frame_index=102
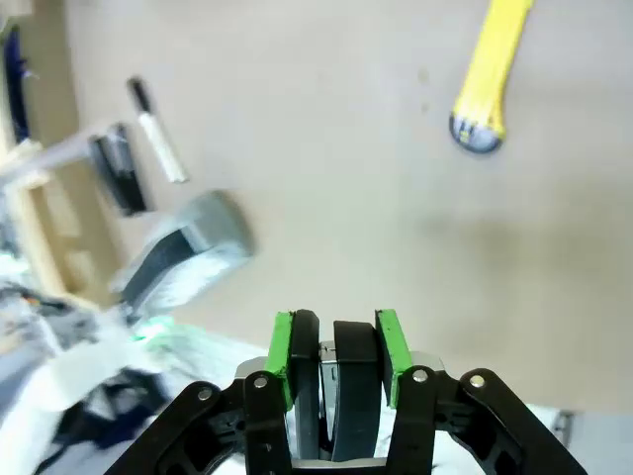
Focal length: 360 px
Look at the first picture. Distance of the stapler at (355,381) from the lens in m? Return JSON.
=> {"answer_m": 0.12}
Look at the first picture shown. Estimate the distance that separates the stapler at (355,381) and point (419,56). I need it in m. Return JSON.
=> {"answer_m": 0.21}
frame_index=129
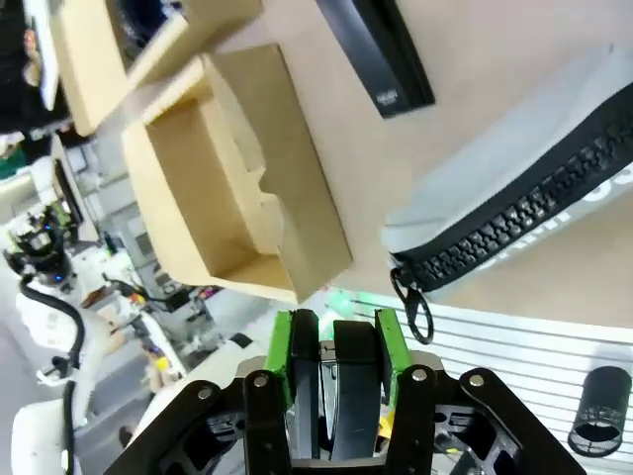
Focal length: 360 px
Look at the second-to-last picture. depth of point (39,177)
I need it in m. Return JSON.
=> {"answer_m": 0.43}
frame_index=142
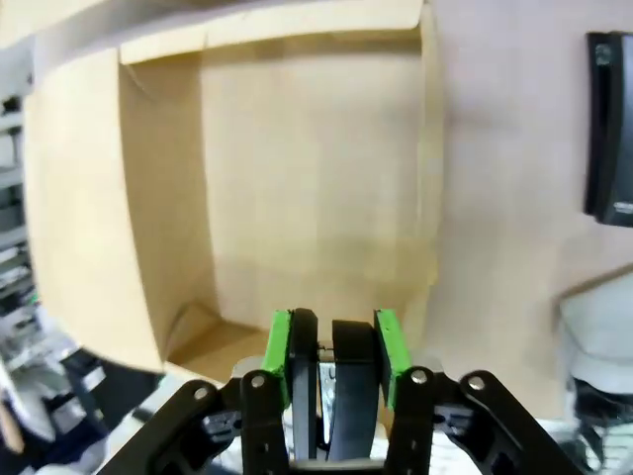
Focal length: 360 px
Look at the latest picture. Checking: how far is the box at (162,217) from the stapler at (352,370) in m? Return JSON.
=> {"answer_m": 0.19}
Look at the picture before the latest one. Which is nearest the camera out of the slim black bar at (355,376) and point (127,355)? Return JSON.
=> {"answer": "slim black bar at (355,376)"}
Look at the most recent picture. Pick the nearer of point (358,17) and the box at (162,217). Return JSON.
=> {"answer": "point (358,17)"}
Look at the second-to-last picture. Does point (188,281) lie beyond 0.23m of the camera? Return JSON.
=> {"answer": true}
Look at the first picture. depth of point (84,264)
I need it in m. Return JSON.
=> {"answer_m": 0.47}
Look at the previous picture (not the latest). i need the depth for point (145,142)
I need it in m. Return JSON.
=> {"answer_m": 0.41}
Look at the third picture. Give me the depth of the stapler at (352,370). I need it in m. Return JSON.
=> {"answer_m": 0.12}
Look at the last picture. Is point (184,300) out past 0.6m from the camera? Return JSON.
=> {"answer": false}
